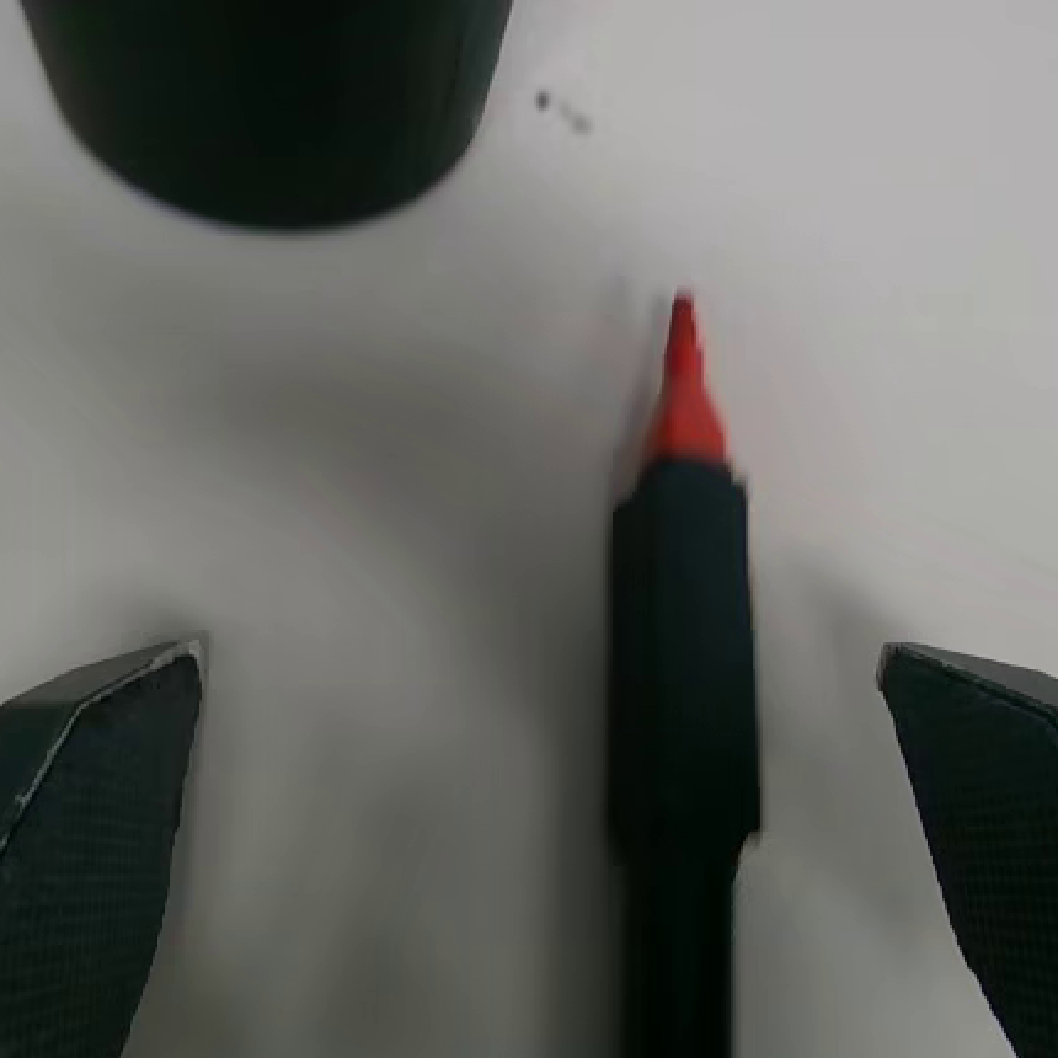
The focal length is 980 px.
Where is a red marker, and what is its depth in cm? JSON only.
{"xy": [682, 645], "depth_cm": 11.3}
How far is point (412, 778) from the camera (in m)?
0.11
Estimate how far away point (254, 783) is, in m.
0.10
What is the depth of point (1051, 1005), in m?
0.07
